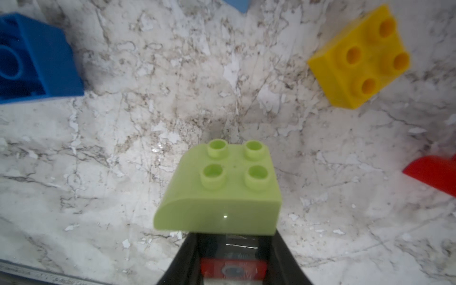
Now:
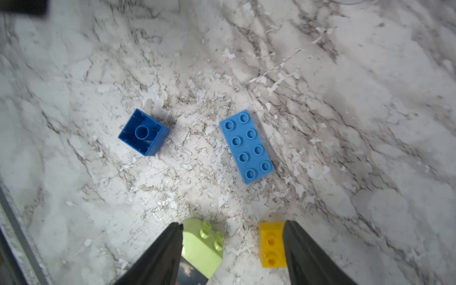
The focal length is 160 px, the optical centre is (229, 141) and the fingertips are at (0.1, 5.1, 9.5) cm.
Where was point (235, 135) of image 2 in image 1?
out of view
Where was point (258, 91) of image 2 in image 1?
out of view
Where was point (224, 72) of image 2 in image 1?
out of view
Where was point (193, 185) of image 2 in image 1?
[175, 89]
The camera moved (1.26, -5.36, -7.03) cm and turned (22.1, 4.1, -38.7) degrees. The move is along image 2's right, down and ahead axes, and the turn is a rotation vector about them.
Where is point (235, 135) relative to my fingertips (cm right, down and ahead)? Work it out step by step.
Same point in image 1: out of view, so can't triangulate
Depth by eye ≈ 15.9 cm
Right of the camera = (x − centre x) × depth / focal length = (235 − 229) × 15.9 / 160 = 0.6 cm
Down from the camera = (y − centre y) × depth / focal length = (135 − 141) × 15.9 / 160 = -0.6 cm
From the fingertips = (right, down, depth) − fingertips = (0.6, -0.6, 15.9) − (0.1, 5.1, 9.5) = (0.5, -5.7, 6.4) cm
Between the fingers? no
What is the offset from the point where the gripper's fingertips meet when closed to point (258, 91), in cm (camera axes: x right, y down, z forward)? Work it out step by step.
Same point in image 1: out of view, so can't triangulate
Depth by eye ≈ 18.3 cm
Right of the camera ≈ 3.4 cm
Down from the camera ≈ -5.4 cm
From the fingertips = (right, down, depth) − fingertips = (3.4, -5.4, 18.3) − (0.1, 5.1, 9.5) = (3.3, -10.5, 8.8) cm
Between the fingers? no
